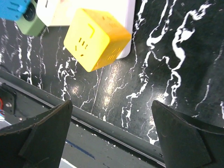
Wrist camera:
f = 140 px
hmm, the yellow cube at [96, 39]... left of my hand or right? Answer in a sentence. The yellow cube at [96, 39] lies to the gripper's left.
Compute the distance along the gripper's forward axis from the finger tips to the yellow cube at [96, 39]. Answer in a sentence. Along the gripper's pointing direction, the yellow cube at [96, 39] lies ahead of the fingertips by 0.065 m.
